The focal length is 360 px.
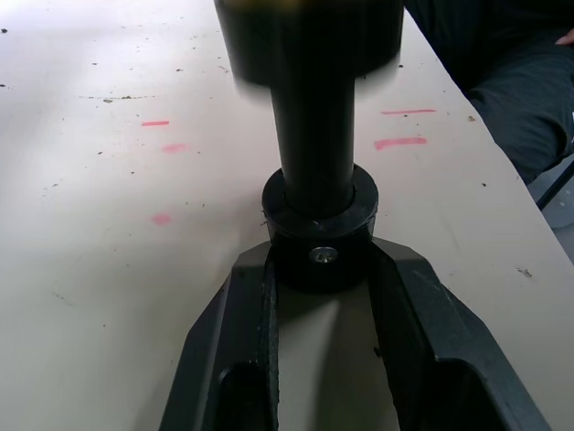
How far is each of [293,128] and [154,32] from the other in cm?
17.0

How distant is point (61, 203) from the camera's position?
0.393 feet

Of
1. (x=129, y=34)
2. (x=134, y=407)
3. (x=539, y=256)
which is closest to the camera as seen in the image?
(x=134, y=407)

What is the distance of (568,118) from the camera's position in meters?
0.491

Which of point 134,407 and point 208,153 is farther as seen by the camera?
point 208,153

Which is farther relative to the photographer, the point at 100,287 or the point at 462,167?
the point at 462,167

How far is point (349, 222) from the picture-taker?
0.080 m

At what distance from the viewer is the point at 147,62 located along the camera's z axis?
0.177m

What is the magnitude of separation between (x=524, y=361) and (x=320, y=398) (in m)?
0.050

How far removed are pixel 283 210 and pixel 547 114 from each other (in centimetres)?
55.1

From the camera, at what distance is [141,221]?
11.3cm

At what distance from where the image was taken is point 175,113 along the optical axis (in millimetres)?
152

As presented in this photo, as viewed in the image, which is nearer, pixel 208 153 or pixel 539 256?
pixel 539 256

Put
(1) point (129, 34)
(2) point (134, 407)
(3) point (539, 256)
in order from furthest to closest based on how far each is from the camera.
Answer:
(1) point (129, 34) → (3) point (539, 256) → (2) point (134, 407)

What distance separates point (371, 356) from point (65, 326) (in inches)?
3.07

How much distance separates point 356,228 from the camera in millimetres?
79

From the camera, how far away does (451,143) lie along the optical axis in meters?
0.137

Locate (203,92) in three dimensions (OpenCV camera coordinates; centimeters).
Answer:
(-3.8, -5.5, 16.0)

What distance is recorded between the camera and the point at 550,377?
8.2cm

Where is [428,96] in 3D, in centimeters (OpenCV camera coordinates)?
(6.2, -5.2, 15.6)

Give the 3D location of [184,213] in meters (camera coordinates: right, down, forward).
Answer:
(-0.033, -0.001, 0.115)

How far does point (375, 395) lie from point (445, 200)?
0.067 meters

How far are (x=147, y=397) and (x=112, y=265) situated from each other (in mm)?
39
